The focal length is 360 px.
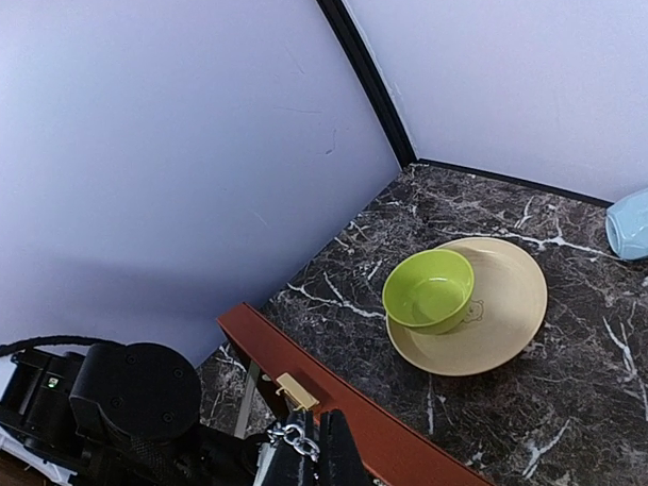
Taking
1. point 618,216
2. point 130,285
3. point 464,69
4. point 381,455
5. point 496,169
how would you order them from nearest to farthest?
point 381,455 → point 618,216 → point 464,69 → point 130,285 → point 496,169

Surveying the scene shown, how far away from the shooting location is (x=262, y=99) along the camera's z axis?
56.8 centimetres

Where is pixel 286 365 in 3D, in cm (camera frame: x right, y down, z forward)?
(-2.2, 7.2, 20.5)

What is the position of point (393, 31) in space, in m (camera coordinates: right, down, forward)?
(0.118, -0.355, 0.536)

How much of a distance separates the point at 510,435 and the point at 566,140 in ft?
1.284

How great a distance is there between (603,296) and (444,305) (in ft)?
0.657

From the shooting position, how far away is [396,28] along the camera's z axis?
0.523 meters

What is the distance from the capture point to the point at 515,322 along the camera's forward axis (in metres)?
0.368

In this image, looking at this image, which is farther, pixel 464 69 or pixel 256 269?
pixel 256 269

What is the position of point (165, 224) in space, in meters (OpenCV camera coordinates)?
(-0.250, -0.028, 0.538)

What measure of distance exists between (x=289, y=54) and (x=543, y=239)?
0.496 m

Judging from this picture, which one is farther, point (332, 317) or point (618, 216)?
point (332, 317)

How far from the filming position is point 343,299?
54.3cm

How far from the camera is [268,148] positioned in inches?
23.63

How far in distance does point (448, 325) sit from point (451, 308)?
0.120ft

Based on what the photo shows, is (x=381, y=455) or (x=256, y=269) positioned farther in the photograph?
(x=256, y=269)

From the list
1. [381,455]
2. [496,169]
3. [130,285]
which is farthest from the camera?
[496,169]

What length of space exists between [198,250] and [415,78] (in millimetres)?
477

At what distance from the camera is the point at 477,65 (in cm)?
46.1

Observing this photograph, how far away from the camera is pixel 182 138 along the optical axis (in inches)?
20.24

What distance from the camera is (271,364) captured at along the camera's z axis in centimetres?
20.8

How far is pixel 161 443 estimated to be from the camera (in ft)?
0.479

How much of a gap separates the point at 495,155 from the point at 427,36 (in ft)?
0.748
